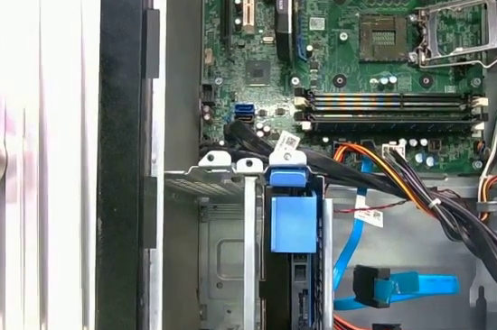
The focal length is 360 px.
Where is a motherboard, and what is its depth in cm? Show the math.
Location: (322, 67)
Edge pixels: (202, 83), (483, 83)
Size in pixels = 483 - 202 = 281 px
Actual size ~ 24.2 cm
Distance from the camera = focal length * actual size / size in pixels = 360 * 24.2 / 281 = 31.0 cm
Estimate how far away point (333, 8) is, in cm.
31.4
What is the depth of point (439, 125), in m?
0.29
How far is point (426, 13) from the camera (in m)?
0.31
